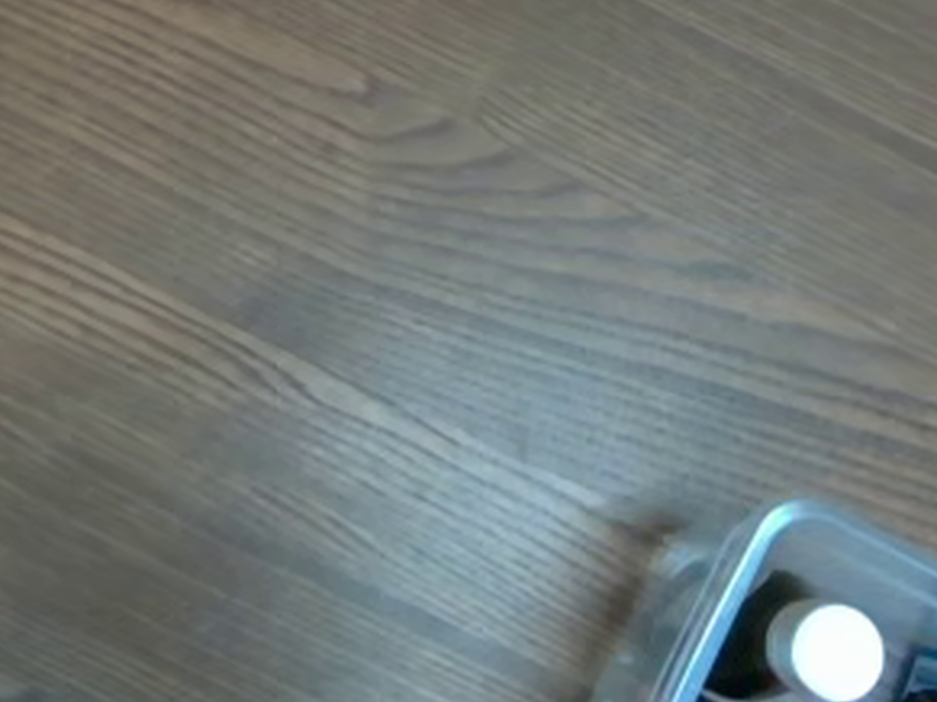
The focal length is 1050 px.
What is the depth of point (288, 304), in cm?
43.2
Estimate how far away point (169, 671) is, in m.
0.408
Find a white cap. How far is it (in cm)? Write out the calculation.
Pixel: (835, 652)
Edges: (798, 621), (872, 684)
Apparent size = sqrt((872 - 798)**2 + (684 - 621)**2) = 97 px
True size ~ 3.0 cm
Distance = focal length * true size / apparent size = 1050 * 3.0 / 97 = 32.5 cm
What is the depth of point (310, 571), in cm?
41.9
